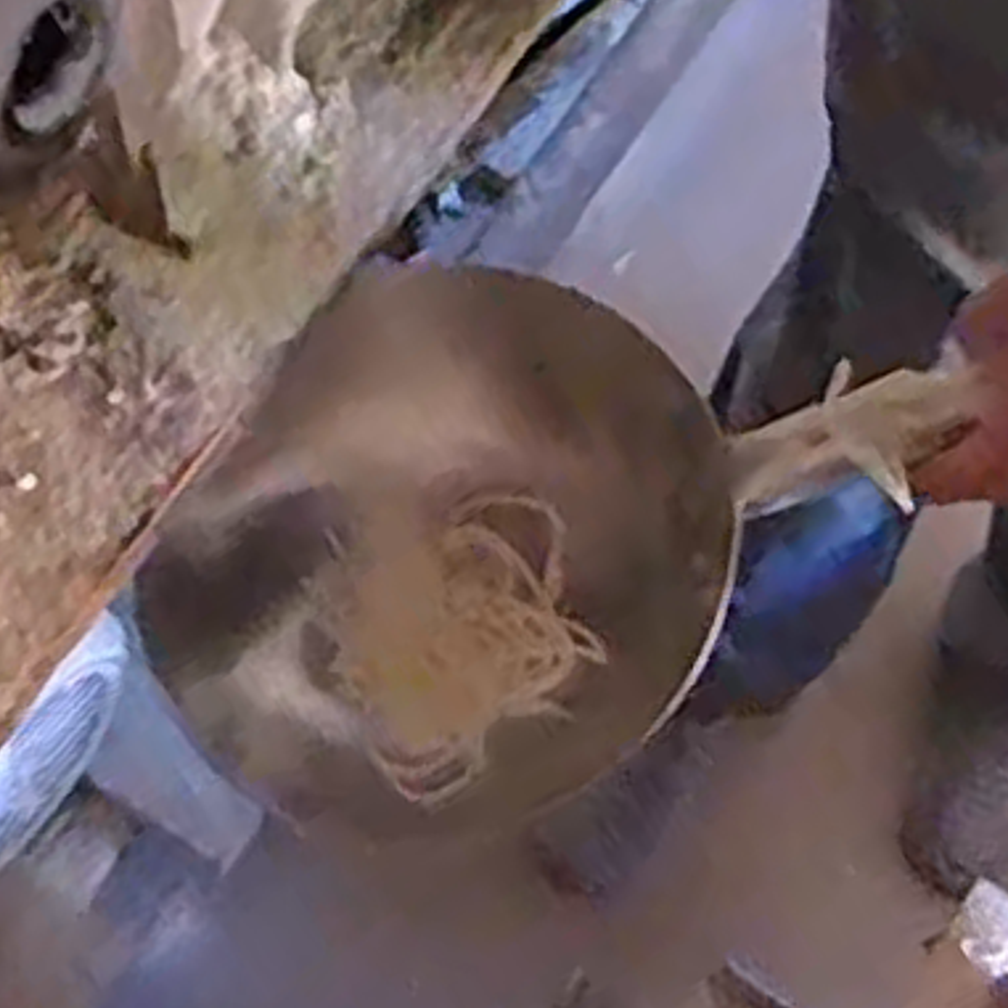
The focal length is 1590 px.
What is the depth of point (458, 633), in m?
0.64
